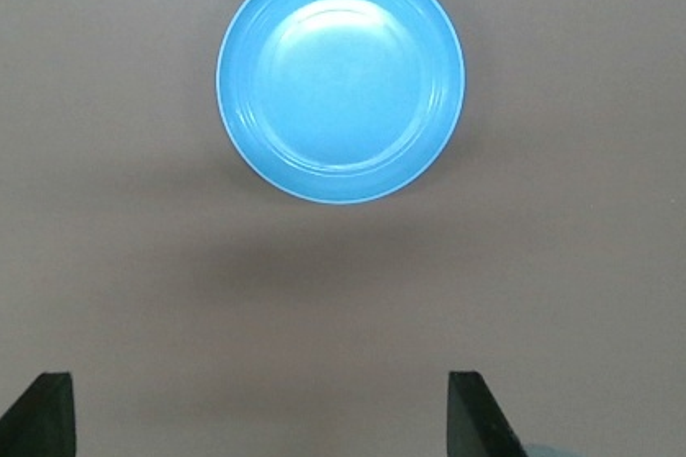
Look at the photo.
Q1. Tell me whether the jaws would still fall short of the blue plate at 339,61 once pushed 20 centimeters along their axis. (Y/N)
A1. Y

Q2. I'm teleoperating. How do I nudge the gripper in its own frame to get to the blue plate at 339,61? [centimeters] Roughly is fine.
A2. 4 centimeters to the right, 10 centimeters up and 37 centimeters forward

